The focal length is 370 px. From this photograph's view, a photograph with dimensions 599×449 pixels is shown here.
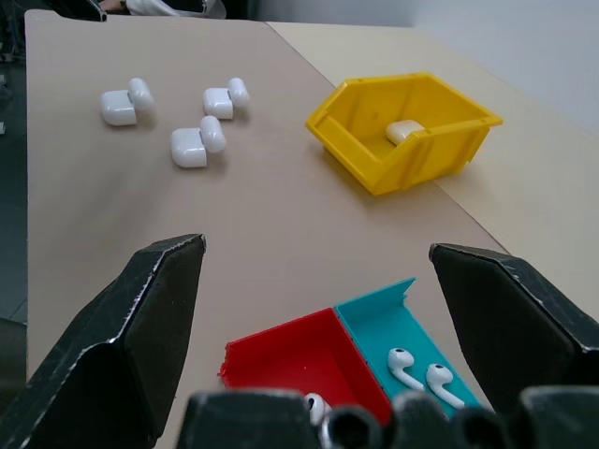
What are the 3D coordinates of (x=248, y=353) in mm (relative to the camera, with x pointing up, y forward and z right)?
(-74, 212, -26)

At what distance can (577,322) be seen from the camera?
0.060 metres

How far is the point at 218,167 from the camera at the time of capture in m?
0.363

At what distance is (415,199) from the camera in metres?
0.382

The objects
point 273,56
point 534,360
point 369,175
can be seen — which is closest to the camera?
point 534,360

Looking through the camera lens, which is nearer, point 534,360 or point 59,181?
point 534,360

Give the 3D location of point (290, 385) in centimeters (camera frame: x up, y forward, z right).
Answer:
(-9.6, 21.9, -0.2)

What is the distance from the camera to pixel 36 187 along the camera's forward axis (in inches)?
11.99

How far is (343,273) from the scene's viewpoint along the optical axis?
0.294m

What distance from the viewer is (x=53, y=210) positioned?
290 mm

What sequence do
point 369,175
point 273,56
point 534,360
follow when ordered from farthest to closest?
point 273,56 → point 369,175 → point 534,360

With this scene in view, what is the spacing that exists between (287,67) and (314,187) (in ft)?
0.968

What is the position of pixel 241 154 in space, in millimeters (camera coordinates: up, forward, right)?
(72, 386, -54)

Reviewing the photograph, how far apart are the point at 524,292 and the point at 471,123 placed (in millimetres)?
351

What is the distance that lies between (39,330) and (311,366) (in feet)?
0.548

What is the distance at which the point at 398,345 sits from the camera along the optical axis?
250 millimetres

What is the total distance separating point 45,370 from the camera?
53mm

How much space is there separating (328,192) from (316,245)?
0.245 feet

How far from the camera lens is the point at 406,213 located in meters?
0.364

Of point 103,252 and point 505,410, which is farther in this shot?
point 103,252

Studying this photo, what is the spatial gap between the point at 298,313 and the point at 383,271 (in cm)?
8.6

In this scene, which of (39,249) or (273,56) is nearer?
(39,249)

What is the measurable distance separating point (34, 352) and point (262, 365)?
0.133 meters
